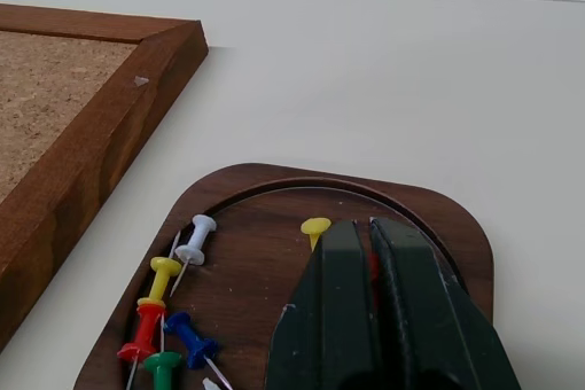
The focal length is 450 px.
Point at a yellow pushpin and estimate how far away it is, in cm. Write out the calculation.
Position in the image: (166, 267)
Opposite edges: (153, 303), (168, 258)
Apparent size = sqrt((168 - 153)^2 + (303 - 258)^2) = 47 px
Actual size ≈ 1.3 cm
Distance from the camera = focal length * actual size / apparent size = 450 * 1.3 / 47 = 12.4 cm
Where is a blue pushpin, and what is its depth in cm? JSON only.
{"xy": [202, 349], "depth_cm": 11.2}
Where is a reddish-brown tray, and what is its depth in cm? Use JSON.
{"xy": [235, 296], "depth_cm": 12.3}
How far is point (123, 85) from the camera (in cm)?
16.9
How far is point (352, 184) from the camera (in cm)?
14.1
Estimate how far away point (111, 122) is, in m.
0.15
